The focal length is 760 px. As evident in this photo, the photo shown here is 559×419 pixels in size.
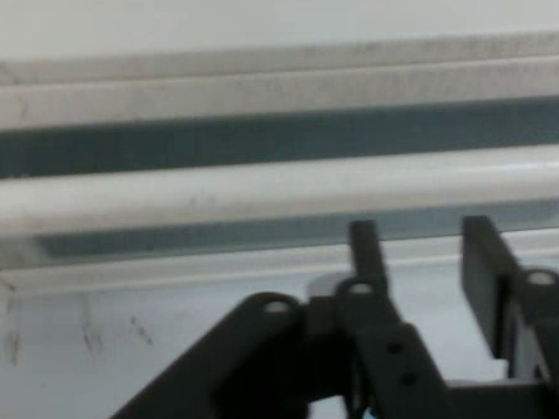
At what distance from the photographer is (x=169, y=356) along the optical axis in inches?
22.55

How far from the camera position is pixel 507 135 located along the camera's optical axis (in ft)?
1.209

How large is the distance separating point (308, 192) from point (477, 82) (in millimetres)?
82

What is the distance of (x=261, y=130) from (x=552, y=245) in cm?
29.5

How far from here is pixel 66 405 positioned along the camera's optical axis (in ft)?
1.833

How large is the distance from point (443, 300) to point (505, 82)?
311 mm

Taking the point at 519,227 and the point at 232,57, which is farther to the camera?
the point at 519,227

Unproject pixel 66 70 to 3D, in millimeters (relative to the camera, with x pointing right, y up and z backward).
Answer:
(-80, 52, -286)

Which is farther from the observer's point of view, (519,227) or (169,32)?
(519,227)

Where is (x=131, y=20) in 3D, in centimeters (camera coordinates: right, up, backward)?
(-5.6, 7.1, -28.7)

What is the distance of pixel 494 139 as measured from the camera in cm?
37.1

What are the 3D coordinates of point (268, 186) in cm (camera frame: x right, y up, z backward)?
(-0.4, 0.9, -29.7)

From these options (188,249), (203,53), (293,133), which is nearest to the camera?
(203,53)

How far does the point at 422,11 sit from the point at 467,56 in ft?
0.081

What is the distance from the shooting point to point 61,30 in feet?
0.939

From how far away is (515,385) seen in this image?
0.119m

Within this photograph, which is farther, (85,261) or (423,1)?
(85,261)

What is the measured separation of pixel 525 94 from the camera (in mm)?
315

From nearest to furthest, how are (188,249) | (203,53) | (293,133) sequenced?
(203,53) < (293,133) < (188,249)

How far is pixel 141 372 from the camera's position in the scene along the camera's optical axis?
568mm

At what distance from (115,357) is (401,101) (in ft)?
1.140

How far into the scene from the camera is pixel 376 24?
0.285 metres
